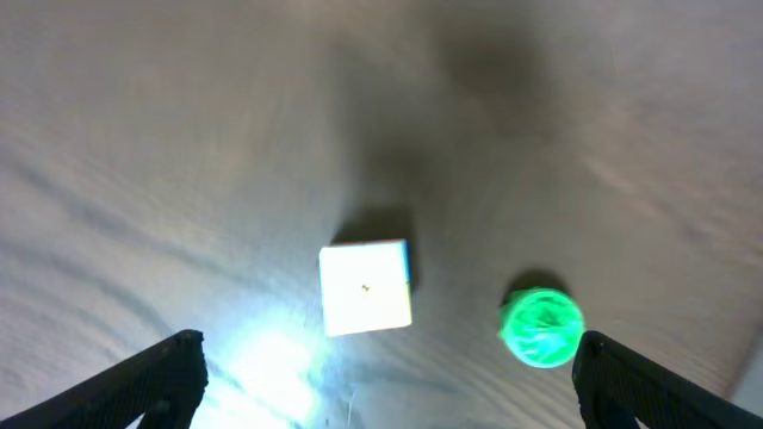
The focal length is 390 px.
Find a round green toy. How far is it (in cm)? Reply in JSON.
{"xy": [541, 316], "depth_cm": 25.9}
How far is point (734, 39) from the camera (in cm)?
30.7
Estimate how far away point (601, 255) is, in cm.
29.0
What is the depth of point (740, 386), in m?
0.289
